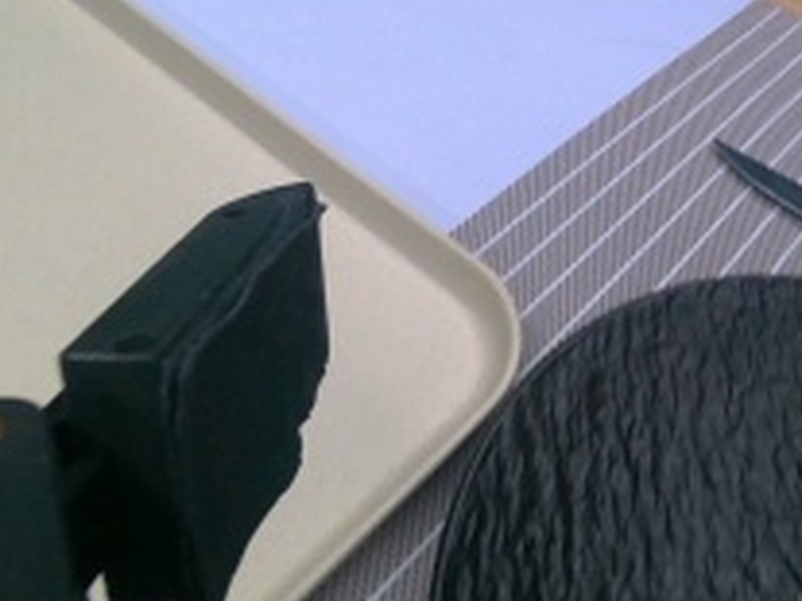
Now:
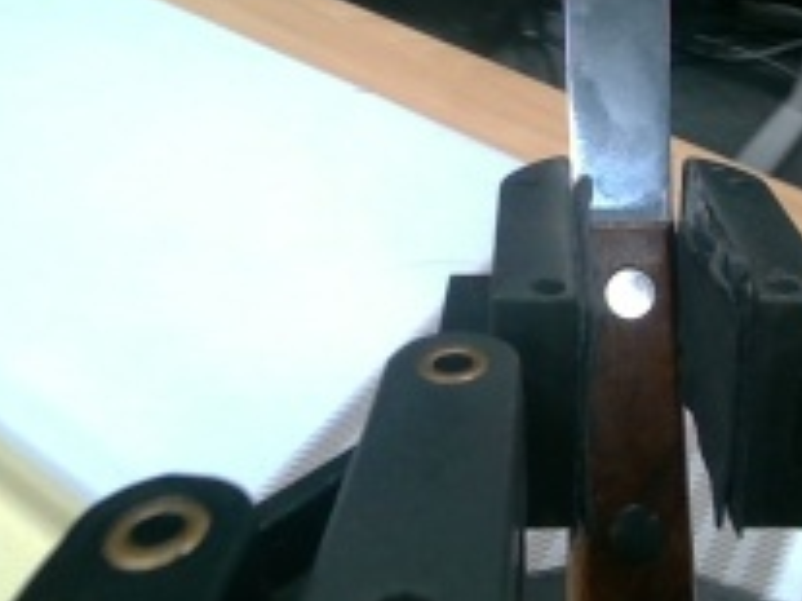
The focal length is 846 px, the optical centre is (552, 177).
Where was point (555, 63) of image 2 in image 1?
out of view
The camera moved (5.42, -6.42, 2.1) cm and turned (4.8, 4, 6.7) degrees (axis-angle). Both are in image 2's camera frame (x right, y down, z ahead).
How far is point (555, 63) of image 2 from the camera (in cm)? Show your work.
Match in image 1: out of view, so can't triangulate
Depth ~ 174.3 cm
